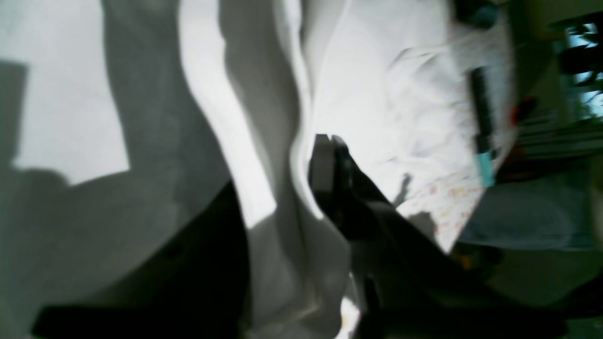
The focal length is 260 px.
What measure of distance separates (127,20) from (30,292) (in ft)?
0.455

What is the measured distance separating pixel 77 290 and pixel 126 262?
0.82 inches

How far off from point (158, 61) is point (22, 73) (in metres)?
0.057

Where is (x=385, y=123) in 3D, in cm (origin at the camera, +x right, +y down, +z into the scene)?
(8.1, -5.1, 26.5)

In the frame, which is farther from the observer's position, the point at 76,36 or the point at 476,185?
the point at 476,185

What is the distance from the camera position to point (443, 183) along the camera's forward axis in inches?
12.73

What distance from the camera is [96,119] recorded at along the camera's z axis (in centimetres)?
12.6

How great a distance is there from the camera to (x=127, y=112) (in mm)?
134

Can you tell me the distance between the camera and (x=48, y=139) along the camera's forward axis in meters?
0.115

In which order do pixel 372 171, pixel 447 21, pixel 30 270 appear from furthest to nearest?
1. pixel 447 21
2. pixel 372 171
3. pixel 30 270

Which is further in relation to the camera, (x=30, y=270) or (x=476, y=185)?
(x=476, y=185)

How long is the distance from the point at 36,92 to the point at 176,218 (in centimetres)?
8.5

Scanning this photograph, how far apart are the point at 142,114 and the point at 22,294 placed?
0.095 m

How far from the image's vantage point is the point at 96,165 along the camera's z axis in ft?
0.409

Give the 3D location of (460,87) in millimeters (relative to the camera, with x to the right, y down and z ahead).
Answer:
(230, -127, 381)

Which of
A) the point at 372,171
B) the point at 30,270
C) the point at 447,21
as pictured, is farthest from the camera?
the point at 447,21

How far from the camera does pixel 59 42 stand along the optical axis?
0.119 metres

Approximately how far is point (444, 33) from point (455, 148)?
0.166m

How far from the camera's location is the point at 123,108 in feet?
0.435

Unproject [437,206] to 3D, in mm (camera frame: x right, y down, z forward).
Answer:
(159, 42, 311)

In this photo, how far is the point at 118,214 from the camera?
0.420 feet

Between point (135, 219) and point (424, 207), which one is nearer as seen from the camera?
point (135, 219)

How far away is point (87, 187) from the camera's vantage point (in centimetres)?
12.2
